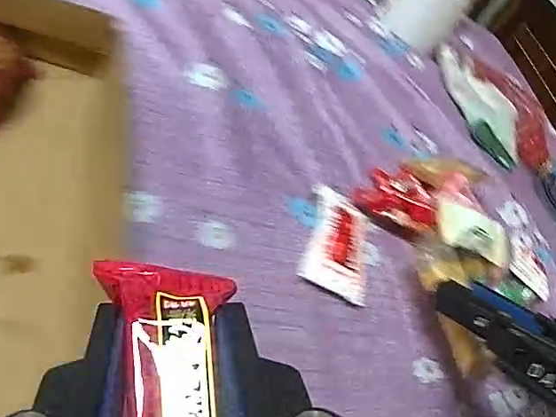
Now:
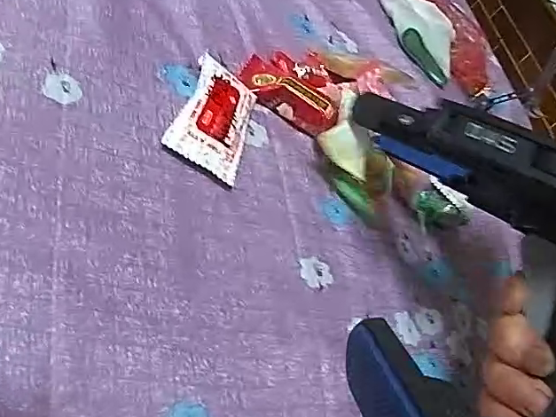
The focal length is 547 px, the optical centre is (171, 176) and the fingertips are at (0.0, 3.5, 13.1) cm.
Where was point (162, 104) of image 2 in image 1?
[294, 237]
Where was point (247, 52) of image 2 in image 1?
[353, 174]
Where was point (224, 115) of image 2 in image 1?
[345, 241]
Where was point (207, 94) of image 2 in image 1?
[330, 225]
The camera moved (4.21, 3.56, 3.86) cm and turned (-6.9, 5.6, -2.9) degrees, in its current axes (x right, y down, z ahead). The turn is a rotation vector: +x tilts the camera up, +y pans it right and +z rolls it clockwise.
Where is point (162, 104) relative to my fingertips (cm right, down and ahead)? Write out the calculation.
In image 1: (294, 237)
Lens distortion: small
With the camera's turn undone = (294, 237) rotated by (6.9, -5.6, 2.9) degrees = (237, 175)
Disparity in x = 237 - 162 = 75 px
Pixels from centre = 237 - 171 = 66 px
Depth = (focal length * move right - pixels from centre * move ahead) / disparity = (547 * 4.21 - 66 * 3.86) / 75 = (2302.87 - 254.76) / 75 = 2048.11 / 75 = 27.3 cm
Right of the camera = (x - centre x) * depth / focal length = (162 - 171) * 27.3 / 547 = -0.4 cm
Down from the camera = (y - centre y) * depth / focal length = (104 - 176) * 27.3 / 547 = -3.6 cm
Offset = (right, down, depth) - fingertips = (-0.4, -3.6, 27.3) - (0.0, 3.5, 13.1) = (-0.4, -7.1, 14.2) cm
If I closed now, would that point be between the fingertips? no
